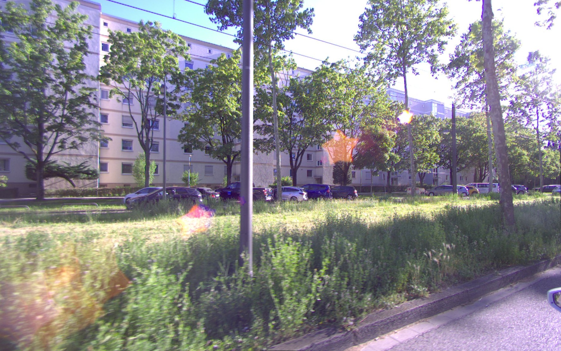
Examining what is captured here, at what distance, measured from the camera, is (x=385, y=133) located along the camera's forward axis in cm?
3238

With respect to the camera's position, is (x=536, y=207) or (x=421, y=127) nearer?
(x=536, y=207)

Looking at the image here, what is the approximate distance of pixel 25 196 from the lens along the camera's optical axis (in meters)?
25.1

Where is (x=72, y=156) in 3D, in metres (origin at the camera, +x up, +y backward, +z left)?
(2.22, -30.81, 22.54)

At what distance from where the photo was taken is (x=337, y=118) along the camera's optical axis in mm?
29949

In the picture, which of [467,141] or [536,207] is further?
[467,141]

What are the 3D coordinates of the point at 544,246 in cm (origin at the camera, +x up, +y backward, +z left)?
(-119, -521, -474)

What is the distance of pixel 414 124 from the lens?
4043 centimetres

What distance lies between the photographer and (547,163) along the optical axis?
6148 centimetres

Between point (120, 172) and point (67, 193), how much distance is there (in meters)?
6.09

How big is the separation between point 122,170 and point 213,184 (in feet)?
36.9

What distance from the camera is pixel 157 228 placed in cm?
809

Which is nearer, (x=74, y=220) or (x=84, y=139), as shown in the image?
(x=74, y=220)

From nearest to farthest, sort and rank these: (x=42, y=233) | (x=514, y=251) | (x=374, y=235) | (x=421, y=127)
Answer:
(x=514, y=251), (x=374, y=235), (x=42, y=233), (x=421, y=127)

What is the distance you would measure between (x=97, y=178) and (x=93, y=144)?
13.3 ft

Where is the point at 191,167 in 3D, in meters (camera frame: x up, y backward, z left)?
(1.33, -39.32, 12.51)

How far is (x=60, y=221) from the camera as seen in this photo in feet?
31.6

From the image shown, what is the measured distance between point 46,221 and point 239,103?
393 inches

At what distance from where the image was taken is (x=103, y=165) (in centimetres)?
3406

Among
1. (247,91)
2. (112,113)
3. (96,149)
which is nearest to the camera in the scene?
(247,91)

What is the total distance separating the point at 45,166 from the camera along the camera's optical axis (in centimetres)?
2681

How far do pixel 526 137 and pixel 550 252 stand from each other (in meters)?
68.9

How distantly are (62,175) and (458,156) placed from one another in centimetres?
5634
